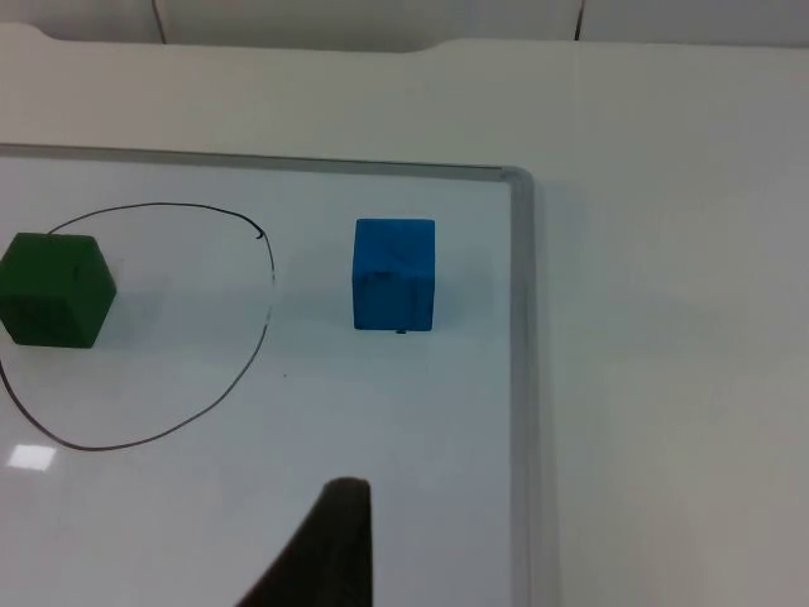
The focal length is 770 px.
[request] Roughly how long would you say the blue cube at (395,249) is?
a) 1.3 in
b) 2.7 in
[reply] b)
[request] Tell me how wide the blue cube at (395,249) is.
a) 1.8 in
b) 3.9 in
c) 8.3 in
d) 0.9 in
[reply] a)
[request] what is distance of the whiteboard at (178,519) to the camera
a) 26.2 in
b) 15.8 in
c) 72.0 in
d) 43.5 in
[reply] b)
